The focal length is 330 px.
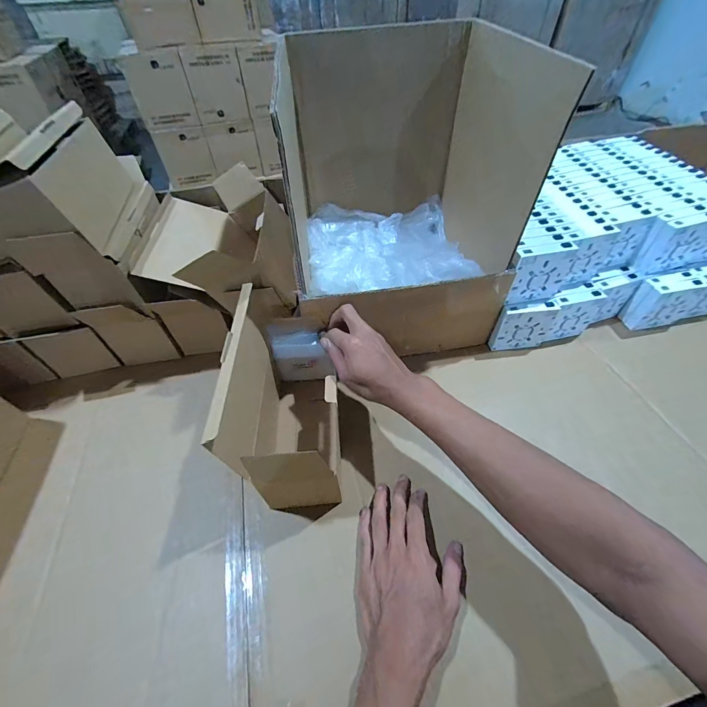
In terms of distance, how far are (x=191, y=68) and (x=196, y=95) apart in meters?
0.120

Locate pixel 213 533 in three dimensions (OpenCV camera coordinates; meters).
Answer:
(-0.167, 0.214, 0.395)

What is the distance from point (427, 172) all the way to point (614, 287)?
1.258 feet

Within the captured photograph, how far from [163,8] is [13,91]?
34.84 inches

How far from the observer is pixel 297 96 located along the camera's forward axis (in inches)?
19.65

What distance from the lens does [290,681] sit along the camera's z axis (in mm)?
312

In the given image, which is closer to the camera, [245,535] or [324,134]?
[245,535]

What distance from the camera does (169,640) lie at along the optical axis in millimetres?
331

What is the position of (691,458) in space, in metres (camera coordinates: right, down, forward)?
(0.448, 0.139, 0.439)

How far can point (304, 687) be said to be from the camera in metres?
0.308

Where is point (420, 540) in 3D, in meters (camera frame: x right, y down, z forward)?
(0.071, 0.198, 0.351)

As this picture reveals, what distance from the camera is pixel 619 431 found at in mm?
494

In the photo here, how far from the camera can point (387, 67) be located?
501 millimetres

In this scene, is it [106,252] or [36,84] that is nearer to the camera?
[106,252]

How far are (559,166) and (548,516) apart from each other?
2.065 ft

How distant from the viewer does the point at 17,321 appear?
455mm

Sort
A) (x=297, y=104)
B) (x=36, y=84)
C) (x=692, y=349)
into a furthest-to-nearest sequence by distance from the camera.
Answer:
(x=36, y=84) → (x=692, y=349) → (x=297, y=104)

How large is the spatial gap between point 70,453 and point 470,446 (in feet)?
1.733

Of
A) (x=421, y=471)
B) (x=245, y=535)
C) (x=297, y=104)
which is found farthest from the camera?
(x=297, y=104)

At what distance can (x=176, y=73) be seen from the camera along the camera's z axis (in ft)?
6.211

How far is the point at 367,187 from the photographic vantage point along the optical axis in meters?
0.646

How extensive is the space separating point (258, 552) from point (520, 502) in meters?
0.289

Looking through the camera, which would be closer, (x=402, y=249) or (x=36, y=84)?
(x=402, y=249)
